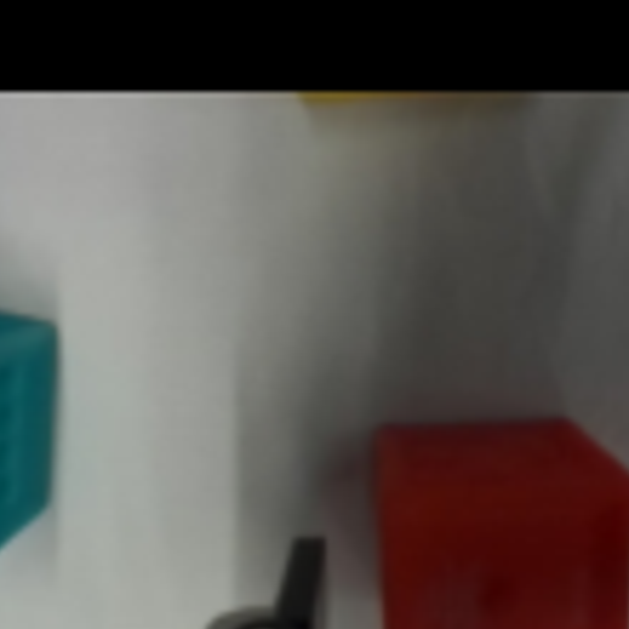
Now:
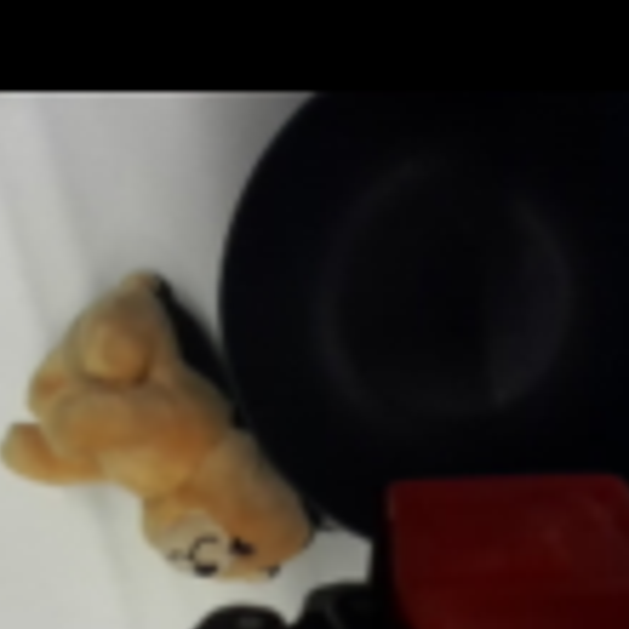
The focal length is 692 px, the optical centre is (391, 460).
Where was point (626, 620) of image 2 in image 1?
moved
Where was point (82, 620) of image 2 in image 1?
out of view
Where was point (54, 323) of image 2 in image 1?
out of view
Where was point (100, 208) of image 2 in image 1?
out of view
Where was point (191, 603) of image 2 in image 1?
out of view
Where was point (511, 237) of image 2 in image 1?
out of view
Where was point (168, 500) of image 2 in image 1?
out of view
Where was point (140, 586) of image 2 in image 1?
out of view
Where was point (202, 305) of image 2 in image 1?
out of view
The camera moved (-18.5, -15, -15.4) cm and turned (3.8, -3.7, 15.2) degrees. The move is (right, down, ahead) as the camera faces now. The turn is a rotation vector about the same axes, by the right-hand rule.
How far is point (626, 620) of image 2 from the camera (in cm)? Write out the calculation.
Same point in image 1: it moved, so can't triangulate
Estimated depth ≈ 11.3 cm
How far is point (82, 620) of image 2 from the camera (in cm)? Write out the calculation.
Same point in image 1: out of view, so can't triangulate
Estimated depth ≈ 32.4 cm
